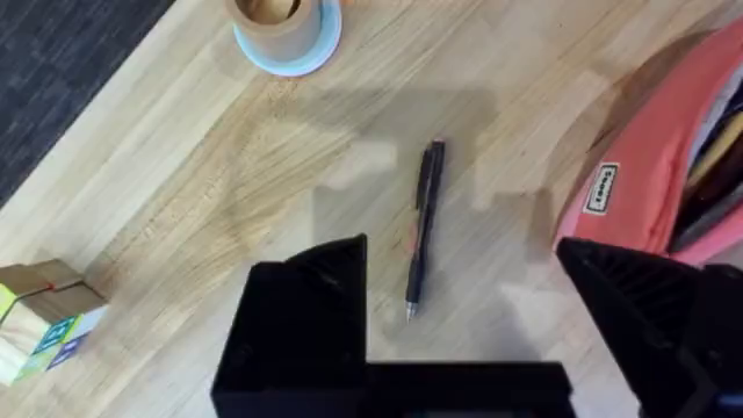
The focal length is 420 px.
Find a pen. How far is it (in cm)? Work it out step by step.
Position in the image: (424, 230)
Endpoints: (407, 313), (436, 140)
Size in the image = sqrt((436 - 407)^2 + (313 - 140)^2) = 175 px
Physical size: about 13.8 cm
Distance = focal length * physical size / size in the image = 420 * 13.8 / 175 = 33.1 cm
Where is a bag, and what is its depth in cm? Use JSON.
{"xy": [650, 187], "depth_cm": 25.7}
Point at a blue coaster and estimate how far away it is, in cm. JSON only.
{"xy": [304, 63], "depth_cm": 31.8}
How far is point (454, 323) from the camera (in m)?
0.34
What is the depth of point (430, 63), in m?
0.33
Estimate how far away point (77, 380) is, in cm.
36.4
